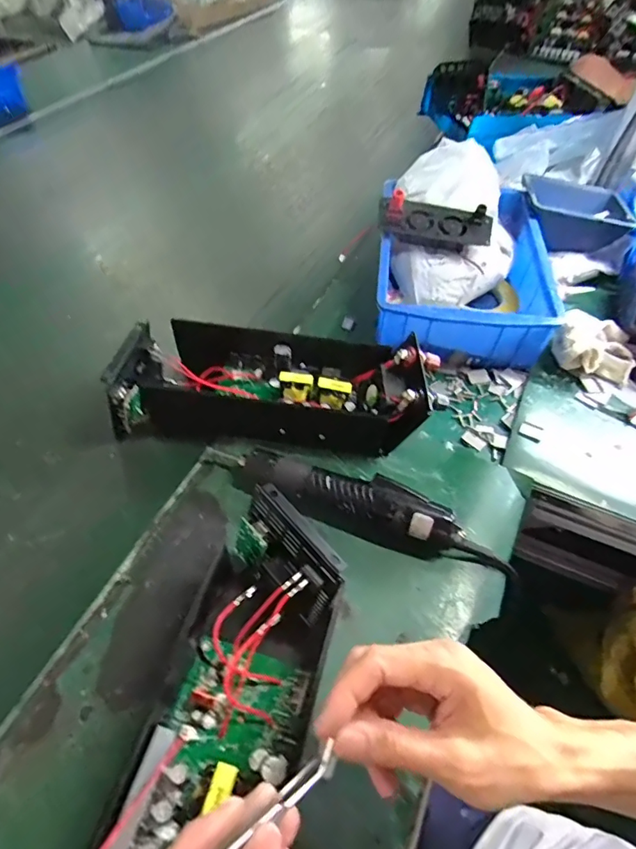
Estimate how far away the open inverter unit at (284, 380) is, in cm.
49.6
